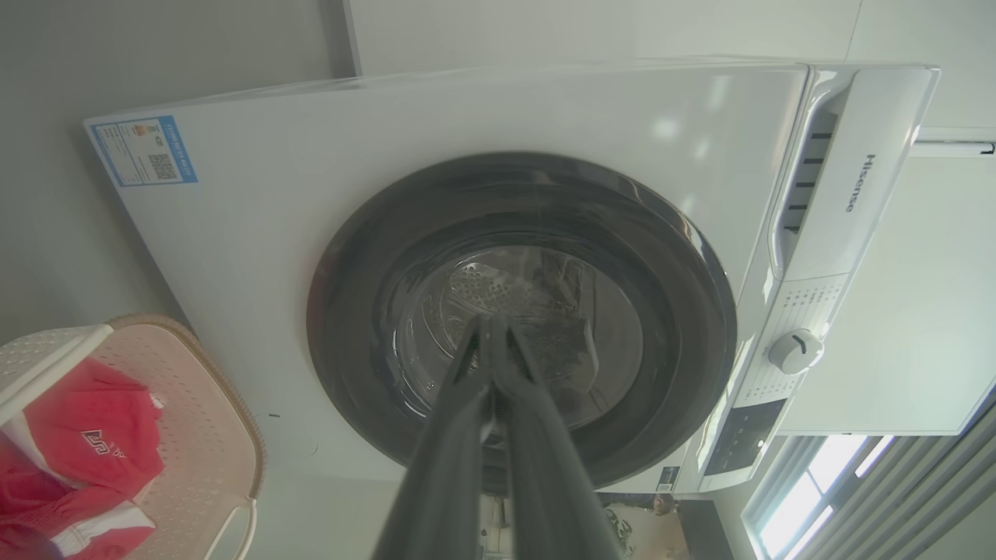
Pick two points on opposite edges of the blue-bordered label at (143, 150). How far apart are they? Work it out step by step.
True size ≈ 6.9 cm
Endpoints: (140, 119), (147, 184)
Apparent size = √((147 - 140)² + (184 - 119)²) = 65 px
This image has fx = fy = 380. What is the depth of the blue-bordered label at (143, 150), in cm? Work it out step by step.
Depth = focal length · true size / apparent size = 380 · 6.9 / 65 = 40.3 cm
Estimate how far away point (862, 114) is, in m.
0.319
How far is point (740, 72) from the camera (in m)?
0.308
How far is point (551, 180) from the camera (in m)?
0.341
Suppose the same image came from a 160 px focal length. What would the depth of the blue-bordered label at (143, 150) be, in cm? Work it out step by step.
Depth = focal length · true size / apparent size = 160 · 6.9 / 65 = 17.0 cm
